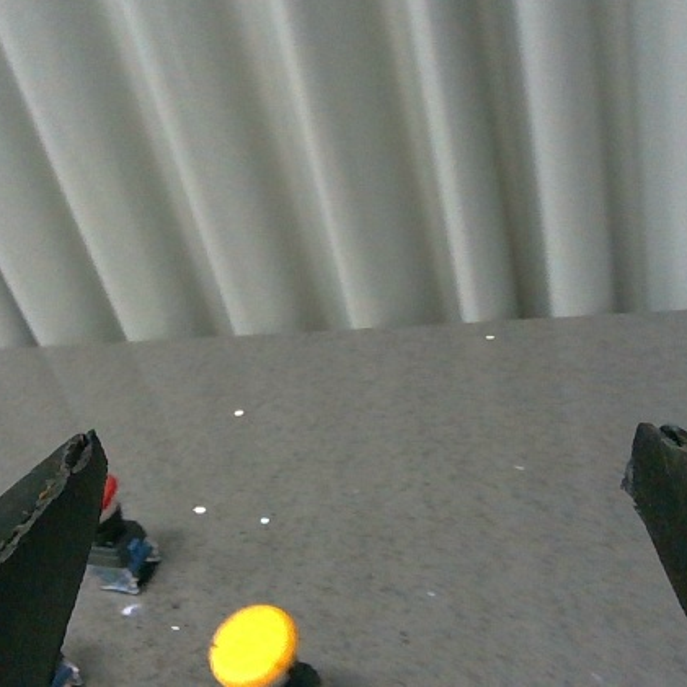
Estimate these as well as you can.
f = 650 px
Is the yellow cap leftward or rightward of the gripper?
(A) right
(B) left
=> (B) left
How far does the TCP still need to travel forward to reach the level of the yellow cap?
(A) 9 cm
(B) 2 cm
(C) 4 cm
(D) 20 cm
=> (A) 9 cm
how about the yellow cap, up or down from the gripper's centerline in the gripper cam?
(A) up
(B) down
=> (B) down
